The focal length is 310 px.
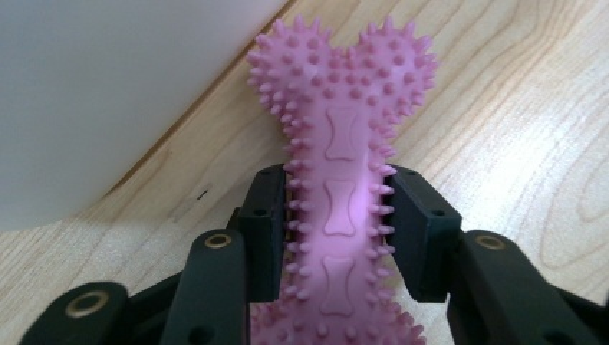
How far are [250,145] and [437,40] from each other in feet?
0.269

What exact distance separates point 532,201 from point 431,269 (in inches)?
2.52

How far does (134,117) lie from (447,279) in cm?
9.4

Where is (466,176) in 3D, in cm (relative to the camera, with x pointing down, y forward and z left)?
(0.1, 11.2, -5.8)

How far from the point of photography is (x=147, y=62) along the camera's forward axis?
0.077 m

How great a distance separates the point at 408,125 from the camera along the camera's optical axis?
0.380ft

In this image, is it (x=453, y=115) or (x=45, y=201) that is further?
(x=453, y=115)

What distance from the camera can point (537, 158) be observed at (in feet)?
0.366

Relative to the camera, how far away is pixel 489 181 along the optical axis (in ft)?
0.366

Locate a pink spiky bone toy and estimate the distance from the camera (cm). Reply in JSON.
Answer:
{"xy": [345, 178], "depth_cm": 7.7}

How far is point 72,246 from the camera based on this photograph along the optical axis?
116mm

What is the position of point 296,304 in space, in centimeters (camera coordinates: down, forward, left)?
(3.1, 7.4, 0.2)

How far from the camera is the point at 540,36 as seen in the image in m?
0.117

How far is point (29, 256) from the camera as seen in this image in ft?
0.382

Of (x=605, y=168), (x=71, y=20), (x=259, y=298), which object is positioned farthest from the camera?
(x=605, y=168)

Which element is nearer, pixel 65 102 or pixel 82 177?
pixel 65 102

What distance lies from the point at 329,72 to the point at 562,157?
94 millimetres

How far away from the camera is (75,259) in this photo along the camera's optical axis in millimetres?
116
